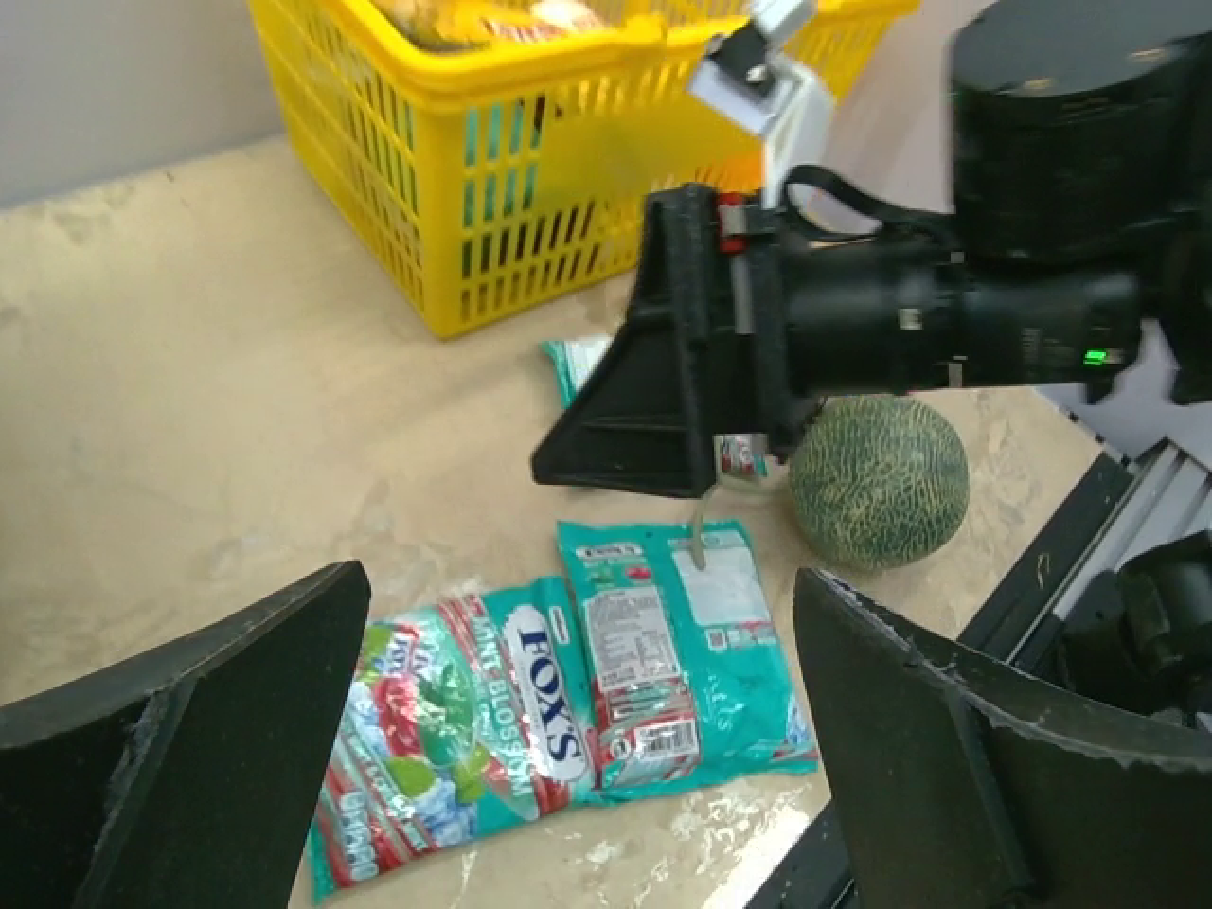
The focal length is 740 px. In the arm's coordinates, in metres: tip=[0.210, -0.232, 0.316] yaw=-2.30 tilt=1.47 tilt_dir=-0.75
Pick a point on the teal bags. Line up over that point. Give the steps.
Teal bags: pixel (570, 701)
Going straight down, the gripper lands at: (493, 832)
Error right in the picture ~ 0.038 m
Error up in the picture ~ 0.069 m
Picture right, in the arm's axes = (cos(yaw), sin(yaw)) = (cos(-2.30), sin(-2.30)) = (-0.666, -0.746)
Picture up, in the arm's axes = (-sin(yaw), cos(yaw)) = (0.746, -0.666)
Move = error right * picture right + error up * picture up = 0.038 * (-0.666, -0.746) + 0.069 * (0.746, -0.666) = (0.026, -0.074) m
Goal = tip + move = (0.210, -0.232) + (0.026, -0.074) = (0.236, -0.306) m
Length of the move = sqrt(0.026**2 + (-0.074)**2) = 0.078 m
Lined up before the move (within 0.02 m)? 0.078 >= 0.02, so no
